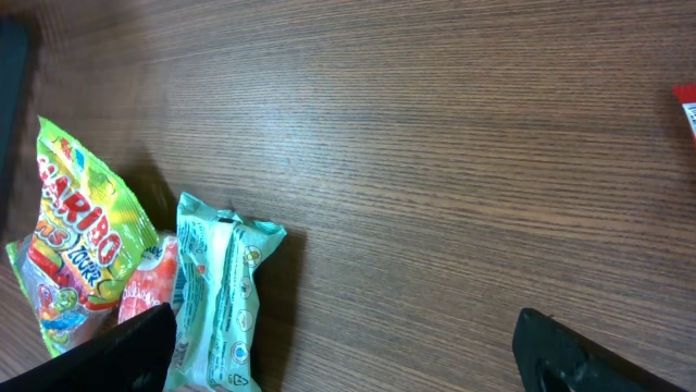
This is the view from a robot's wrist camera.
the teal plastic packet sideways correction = Left by 6.9 cm.
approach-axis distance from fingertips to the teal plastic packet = 10.5 cm.
